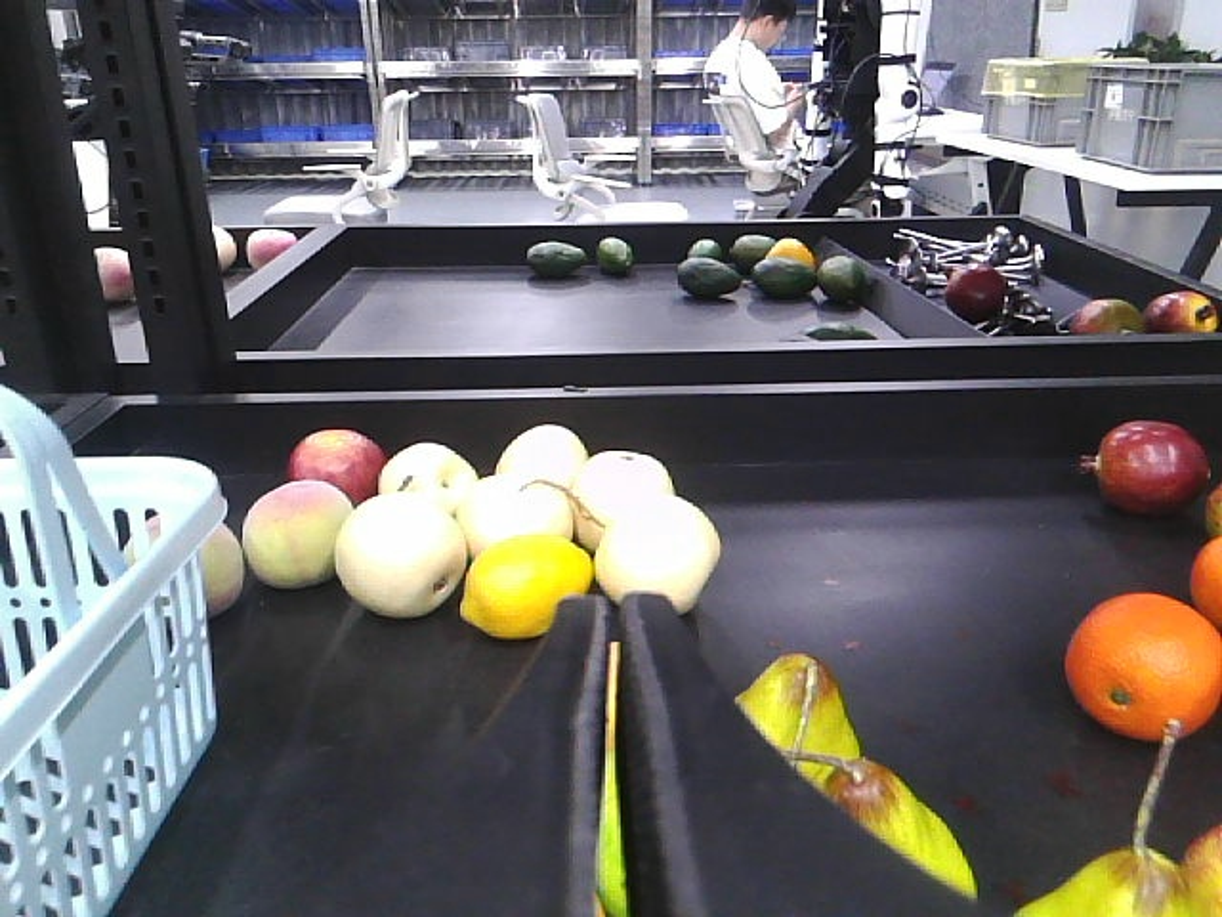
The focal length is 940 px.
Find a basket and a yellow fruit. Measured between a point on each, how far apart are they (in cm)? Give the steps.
Basket: at (107, 707), depth ≈ 40.4 cm
Yellow fruit: at (524, 574), depth ≈ 59.8 cm
Gap in the image plane ≈ 16.0 cm
Depth gap = 59.8 - 40.4 = 19.4 cm
Straight-line distance = √(gap in the image plane² + depth gap²) = √(16.0² + 19.4²) = 25.1 cm
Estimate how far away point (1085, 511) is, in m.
0.781
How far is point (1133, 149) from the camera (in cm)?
217.2
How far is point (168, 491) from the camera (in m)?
0.507
